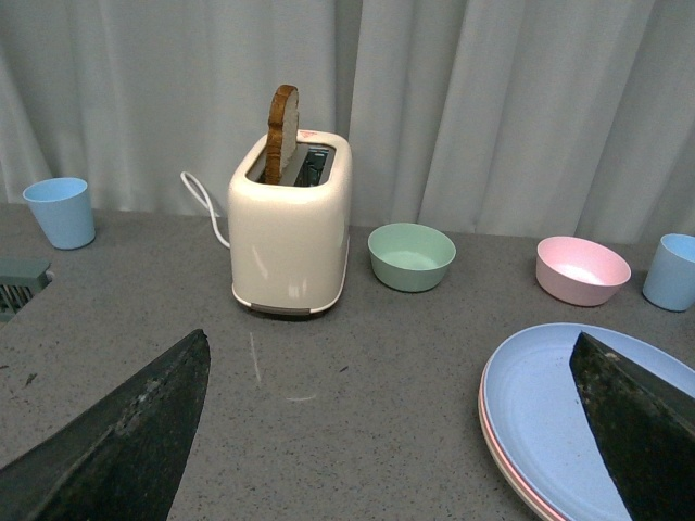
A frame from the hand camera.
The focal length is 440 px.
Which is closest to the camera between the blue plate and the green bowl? the blue plate
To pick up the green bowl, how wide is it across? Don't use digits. eleven centimetres
